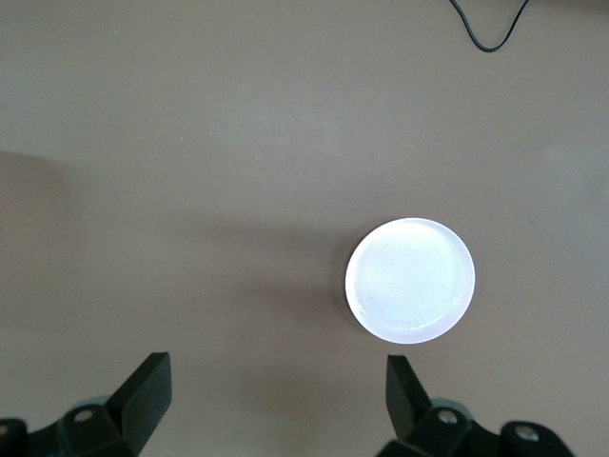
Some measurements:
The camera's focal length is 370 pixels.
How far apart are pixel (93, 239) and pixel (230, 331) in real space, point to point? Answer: Roughly 24.0 centimetres.
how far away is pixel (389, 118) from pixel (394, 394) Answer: Roughly 44.1 centimetres.
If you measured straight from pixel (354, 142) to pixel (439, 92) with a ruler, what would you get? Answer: Roughly 13.5 centimetres.
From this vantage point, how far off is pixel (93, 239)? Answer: Roughly 53.0 centimetres.
